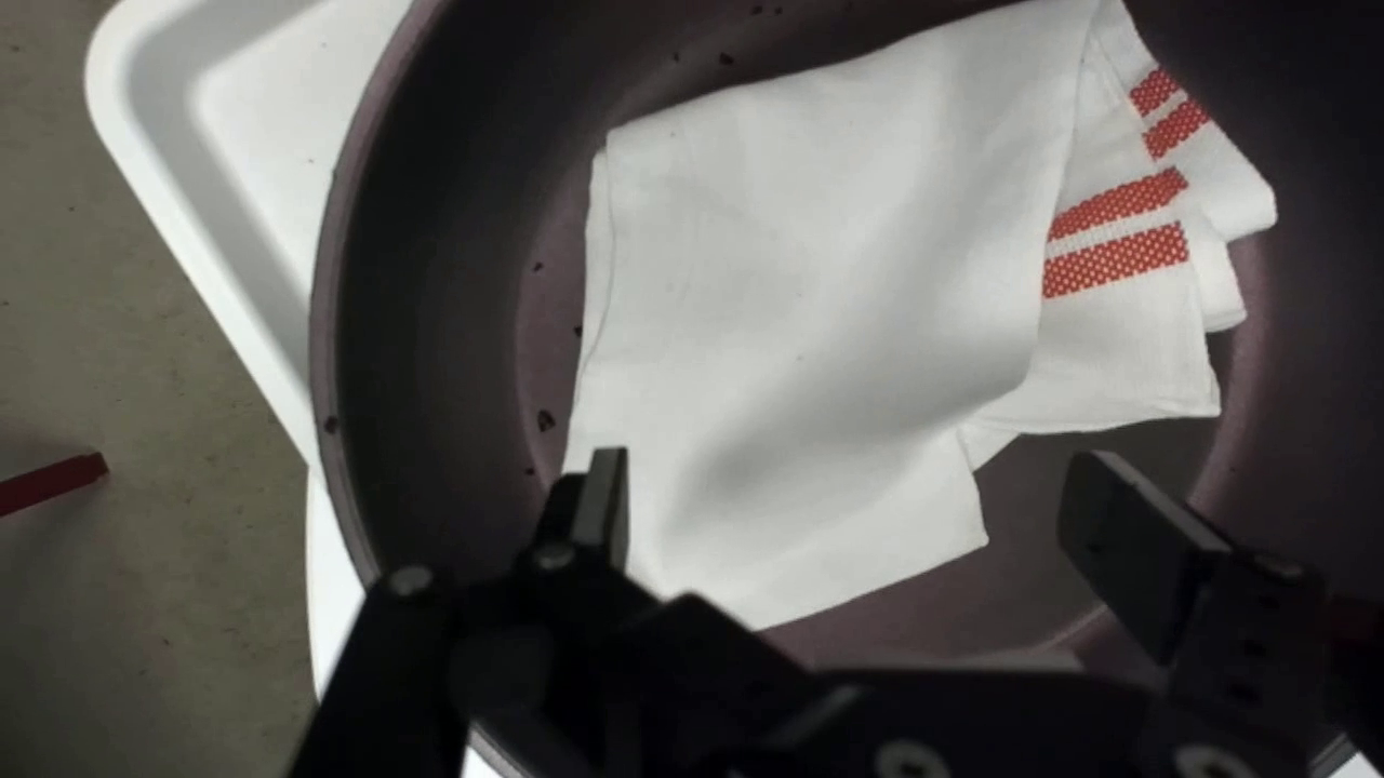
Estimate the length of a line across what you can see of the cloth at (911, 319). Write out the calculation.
True size ~ 15.1 cm
Edge pixels: (823, 68), (982, 522)
Size in pixels = sqrt((982 - 823)**2 + (522 - 68)**2) = 481 px
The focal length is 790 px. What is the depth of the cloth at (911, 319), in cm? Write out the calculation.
Depth = focal length * true size / size in pixels = 790 * 15.1 / 481 = 24.8 cm
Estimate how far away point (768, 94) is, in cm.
23.4
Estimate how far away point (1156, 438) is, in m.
0.259
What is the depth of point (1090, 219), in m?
0.200
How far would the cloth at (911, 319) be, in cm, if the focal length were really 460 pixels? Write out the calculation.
Depth = focal length * true size / size in pixels = 460 * 15.1 / 481 = 14.4 cm
